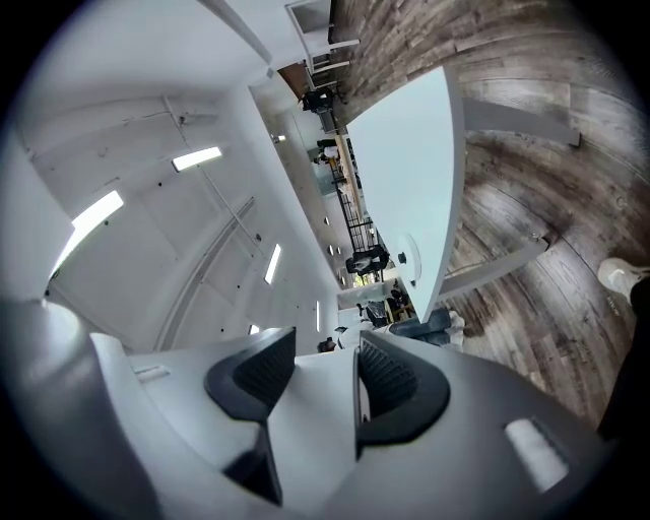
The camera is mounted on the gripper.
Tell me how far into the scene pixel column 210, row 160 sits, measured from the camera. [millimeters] 2501 millimeters
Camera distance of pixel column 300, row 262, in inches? 230 inches
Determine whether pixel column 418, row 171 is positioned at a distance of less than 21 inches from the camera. yes
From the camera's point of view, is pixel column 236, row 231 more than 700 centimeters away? no
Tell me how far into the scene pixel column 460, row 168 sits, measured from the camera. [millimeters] 142 millimeters
